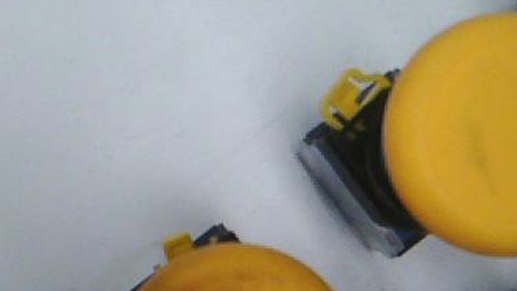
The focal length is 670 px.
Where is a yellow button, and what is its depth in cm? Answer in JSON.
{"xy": [506, 126], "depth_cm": 10.5}
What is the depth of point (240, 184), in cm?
17.7
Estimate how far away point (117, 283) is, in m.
0.174
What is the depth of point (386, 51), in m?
0.180
